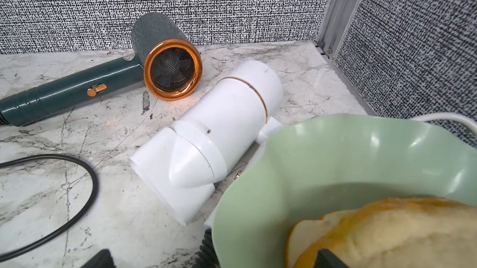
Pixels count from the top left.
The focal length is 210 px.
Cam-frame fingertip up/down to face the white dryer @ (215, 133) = up
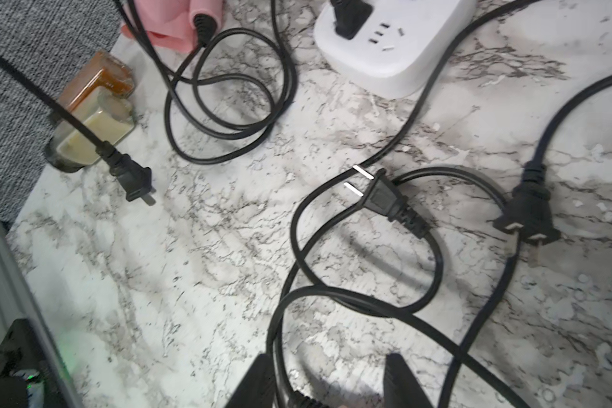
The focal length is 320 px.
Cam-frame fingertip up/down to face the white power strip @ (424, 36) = up
